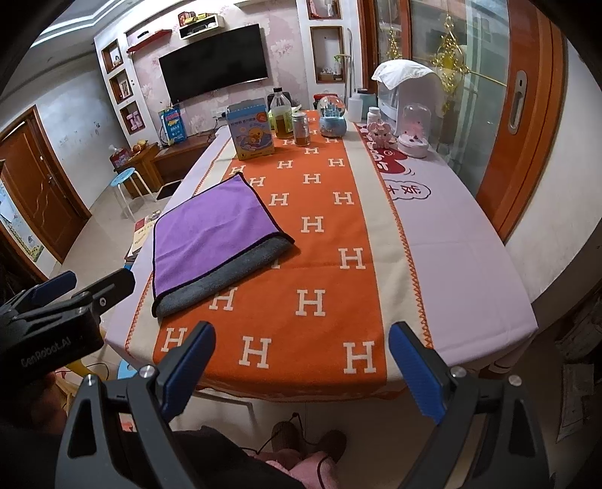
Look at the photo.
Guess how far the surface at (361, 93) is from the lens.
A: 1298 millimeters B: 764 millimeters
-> B
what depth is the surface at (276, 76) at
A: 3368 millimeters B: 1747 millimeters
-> B
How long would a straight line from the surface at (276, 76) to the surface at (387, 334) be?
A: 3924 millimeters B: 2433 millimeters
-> B
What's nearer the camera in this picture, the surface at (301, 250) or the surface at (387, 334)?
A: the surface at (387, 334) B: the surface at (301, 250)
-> A
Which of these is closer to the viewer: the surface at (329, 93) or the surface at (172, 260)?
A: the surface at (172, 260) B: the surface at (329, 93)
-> A
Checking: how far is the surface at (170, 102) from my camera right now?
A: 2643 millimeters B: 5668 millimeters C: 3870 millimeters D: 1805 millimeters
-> D
